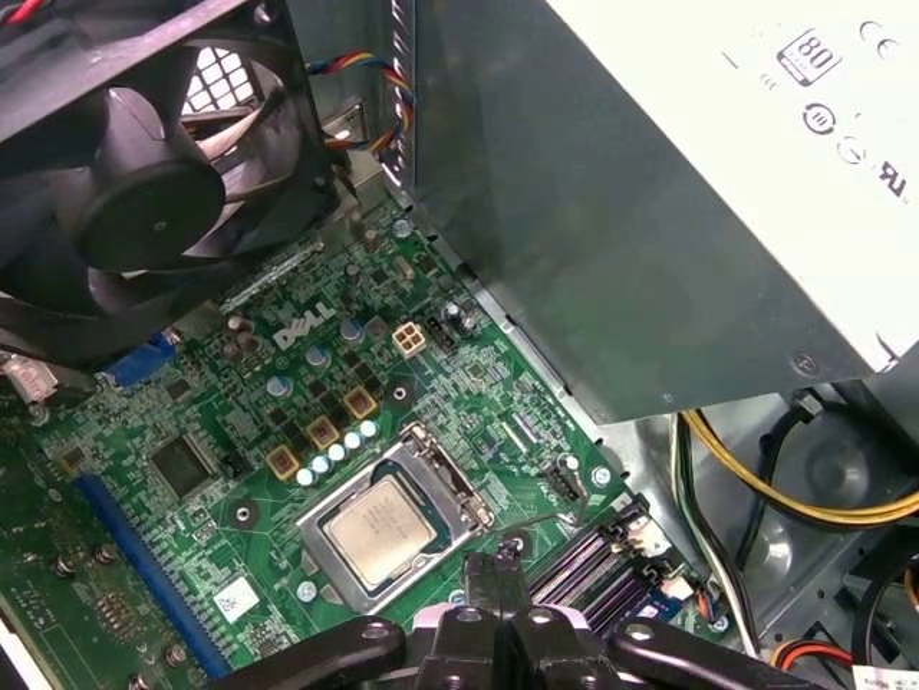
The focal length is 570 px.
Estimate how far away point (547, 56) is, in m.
0.12
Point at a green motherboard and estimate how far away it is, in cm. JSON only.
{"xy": [206, 452], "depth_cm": 22.0}
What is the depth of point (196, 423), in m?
0.22
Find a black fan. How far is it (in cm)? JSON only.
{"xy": [135, 219], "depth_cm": 12.9}
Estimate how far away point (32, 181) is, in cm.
11.7
